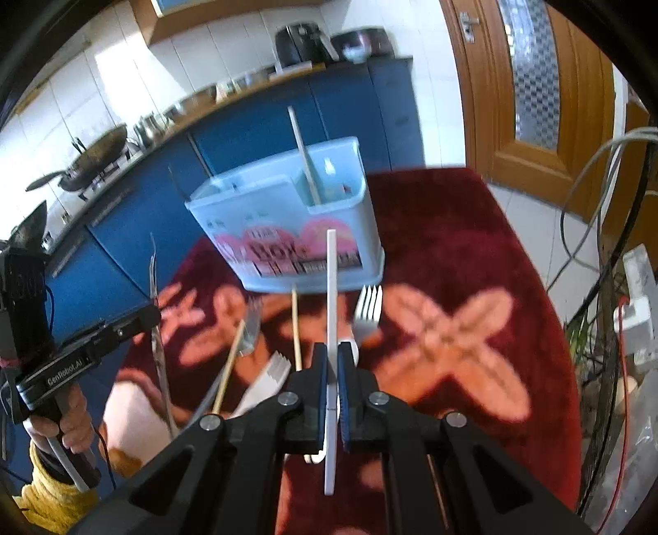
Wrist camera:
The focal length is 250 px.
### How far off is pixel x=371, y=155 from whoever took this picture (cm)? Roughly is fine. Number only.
109

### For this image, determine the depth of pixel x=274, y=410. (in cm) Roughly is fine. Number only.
7

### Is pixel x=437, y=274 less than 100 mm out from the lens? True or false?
false

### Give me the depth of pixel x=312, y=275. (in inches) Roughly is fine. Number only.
11

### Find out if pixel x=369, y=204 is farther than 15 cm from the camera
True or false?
true

